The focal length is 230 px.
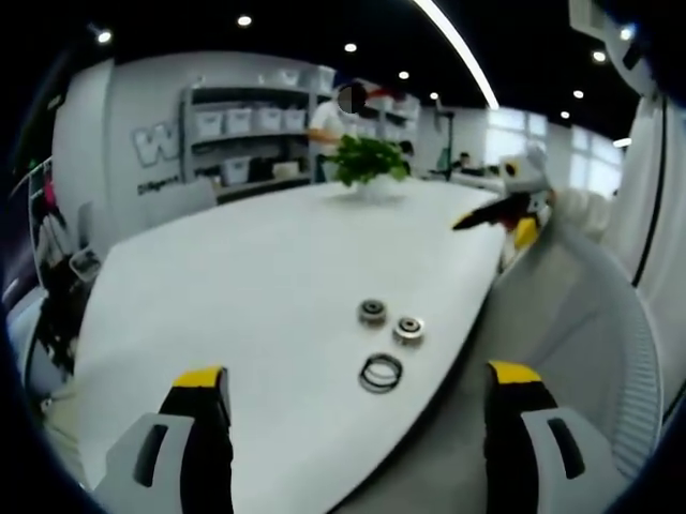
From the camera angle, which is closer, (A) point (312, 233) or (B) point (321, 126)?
(A) point (312, 233)

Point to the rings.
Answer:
[381,372]

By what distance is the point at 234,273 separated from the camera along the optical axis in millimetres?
429

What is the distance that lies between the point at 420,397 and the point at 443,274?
0.914 feet

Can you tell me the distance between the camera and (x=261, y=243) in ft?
1.855

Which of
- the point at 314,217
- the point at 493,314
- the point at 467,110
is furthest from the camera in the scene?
the point at 467,110

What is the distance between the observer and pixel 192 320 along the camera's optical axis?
0.968ft

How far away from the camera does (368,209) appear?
0.860 meters

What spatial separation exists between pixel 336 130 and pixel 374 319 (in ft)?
5.910

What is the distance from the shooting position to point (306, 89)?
1.933m

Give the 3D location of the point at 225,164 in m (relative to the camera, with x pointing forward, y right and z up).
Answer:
(1.950, -1.305, 1.030)

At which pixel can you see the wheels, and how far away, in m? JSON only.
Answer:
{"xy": [372, 312], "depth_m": 0.307}

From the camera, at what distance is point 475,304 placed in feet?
1.120

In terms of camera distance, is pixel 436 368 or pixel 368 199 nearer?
pixel 436 368

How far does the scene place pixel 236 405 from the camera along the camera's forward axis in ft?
0.611

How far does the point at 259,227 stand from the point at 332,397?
0.604 meters

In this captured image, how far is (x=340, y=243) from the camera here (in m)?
0.563

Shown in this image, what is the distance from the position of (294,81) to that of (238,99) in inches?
26.15

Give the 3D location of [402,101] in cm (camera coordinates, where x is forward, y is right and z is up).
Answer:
(332.3, 93.8, 296.7)
